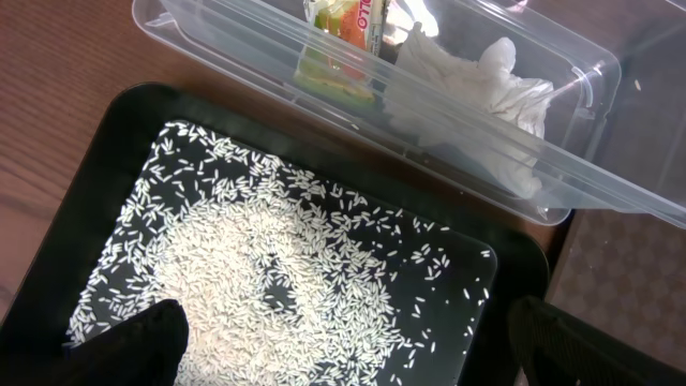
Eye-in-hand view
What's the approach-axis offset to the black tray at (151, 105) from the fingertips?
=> Roughly 141 mm ahead of the tips.
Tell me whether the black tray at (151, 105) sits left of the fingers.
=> Yes.
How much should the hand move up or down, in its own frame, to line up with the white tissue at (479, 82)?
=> Shift 40 mm up.
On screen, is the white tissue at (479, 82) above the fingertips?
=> Yes.
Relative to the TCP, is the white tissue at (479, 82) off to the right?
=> Yes.
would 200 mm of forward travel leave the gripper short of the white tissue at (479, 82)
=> No.
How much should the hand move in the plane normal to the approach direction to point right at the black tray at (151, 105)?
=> You'd move 117 mm left and 28 mm up.
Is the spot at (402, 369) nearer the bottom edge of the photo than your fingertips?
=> Yes.
